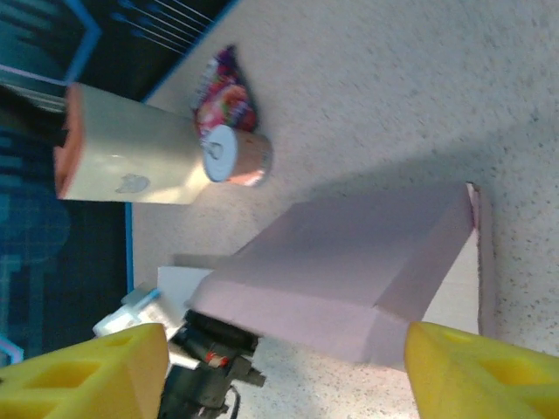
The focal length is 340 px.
Relative to the labelled container seen at <128, 152>, the paper box seen at <334, 279> is on the right in the image.
For the labelled container seen at <128, 152> versus the paper box seen at <334, 279> in the camera frame, the vertical direction is up.
Pushing the labelled container seen at <128, 152> to the paper box seen at <334, 279> moves it, in depth from the camera, closer
